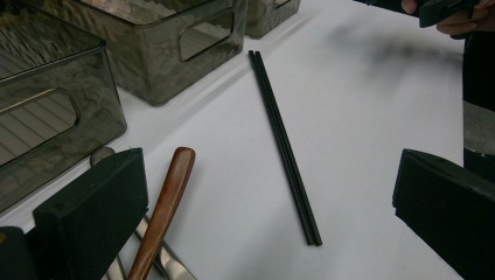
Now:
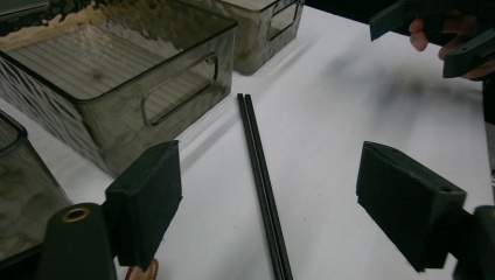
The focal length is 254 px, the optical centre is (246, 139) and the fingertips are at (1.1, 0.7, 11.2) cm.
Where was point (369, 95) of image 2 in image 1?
[366, 54]
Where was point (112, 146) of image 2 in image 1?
[155, 74]
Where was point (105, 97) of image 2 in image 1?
[153, 26]
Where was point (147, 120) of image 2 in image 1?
[181, 57]
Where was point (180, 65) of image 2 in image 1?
[207, 12]
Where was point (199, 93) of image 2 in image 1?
[219, 43]
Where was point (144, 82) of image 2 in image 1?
[181, 19]
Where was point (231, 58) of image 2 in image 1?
[244, 18]
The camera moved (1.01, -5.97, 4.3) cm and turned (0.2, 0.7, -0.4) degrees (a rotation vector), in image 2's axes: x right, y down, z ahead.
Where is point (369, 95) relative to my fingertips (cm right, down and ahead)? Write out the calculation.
In image 1: (366, 54)
Lens distortion: small
With the camera's turn undone = (366, 54) rotated by (-0.2, -0.7, 0.4) degrees = (363, 56)
Parallax in y = 56 - 95 = -39 px
Pixels from centre = 56 - 139 = -83 px
Depth = (focal length × move down - pixels from centre × move ahead) / parallax = (254 × (-5.97) - (-83) × 4.3) / (-39) = (-1516.38 - (-356.9)) / (-39) = -1159.48 / (-39) = 29.7 cm
Right of the camera = (x - centre x) × depth / focal length = (369 - 246) × 29.7 / 254 = 14.4 cm
Down from the camera = (y - centre y) × depth / focal length = (95 - 139) × 29.7 / 254 = -5.1 cm
From the fingertips = (right, down, depth) - fingertips = (14.4, -5.1, 29.7) - (1.1, 0.7, 11.2) = (13.3, -5.8, 18.5) cm
Is that point where the fingertips would close? no
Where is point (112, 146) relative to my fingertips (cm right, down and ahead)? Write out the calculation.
In image 1: (155, 74)
Lens distortion: small
With the camera's turn undone = (155, 74) rotated by (-0.2, -0.7, 0.4) degrees = (152, 74)
Parallax in y = 74 - 146 = -72 px
Pixels from centre = 74 - 139 = -65 px
Depth = (focal length × move down - pixels from centre × move ahead) / parallax = (254 × (-5.97) - (-65) × 4.3) / (-72) = (-1516.38 - (-279.5)) / (-72) = -1236.88 / (-72) = 17.2 cm
Right of the camera = (x - centre x) × depth / focal length = (112 - 246) × 17.2 / 254 = -9.1 cm
Down from the camera = (y - centre y) × depth / focal length = (146 - 139) × 17.2 / 254 = 0.5 cm
From the fingertips = (right, down, depth) - fingertips = (-9.1, 0.5, 17.2) - (1.1, 0.7, 11.2) = (-10.2, -0.2, 6.0) cm
Is that point where the fingertips would close? no
